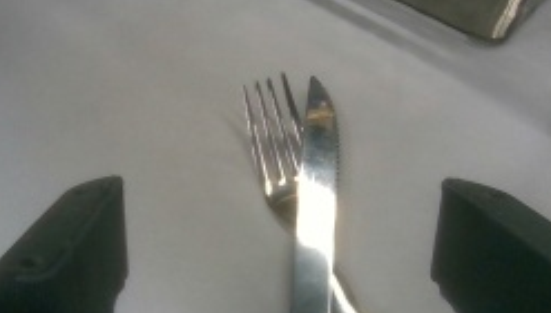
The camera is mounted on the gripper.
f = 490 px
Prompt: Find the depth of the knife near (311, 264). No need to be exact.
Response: 0.17 m.

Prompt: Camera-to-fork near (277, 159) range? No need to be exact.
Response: 0.20 m.

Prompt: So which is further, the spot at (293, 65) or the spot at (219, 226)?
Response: The spot at (293, 65).

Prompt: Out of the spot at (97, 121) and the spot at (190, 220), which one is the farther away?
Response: The spot at (97, 121).

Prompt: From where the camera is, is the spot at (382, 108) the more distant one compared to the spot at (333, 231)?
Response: Yep.

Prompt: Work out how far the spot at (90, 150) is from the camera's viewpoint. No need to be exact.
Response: 0.21 m.

